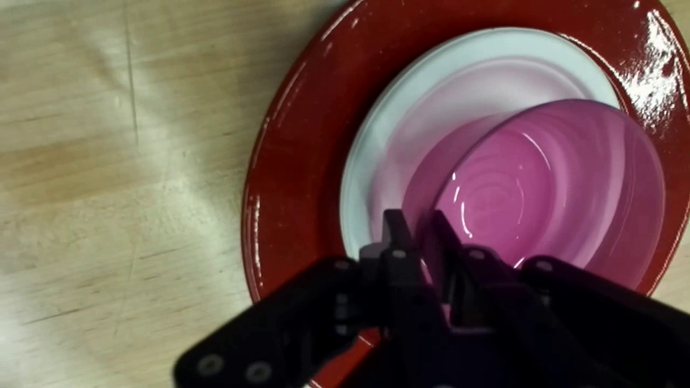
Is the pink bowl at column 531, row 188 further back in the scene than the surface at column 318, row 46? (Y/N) Y
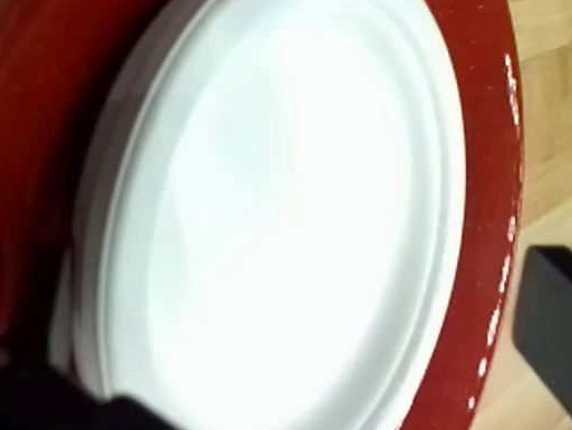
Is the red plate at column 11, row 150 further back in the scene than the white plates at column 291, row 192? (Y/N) N
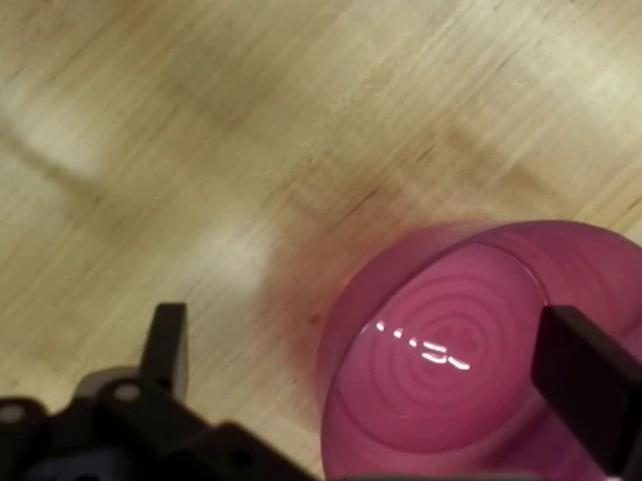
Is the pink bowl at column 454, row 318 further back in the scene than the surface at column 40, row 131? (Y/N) Y
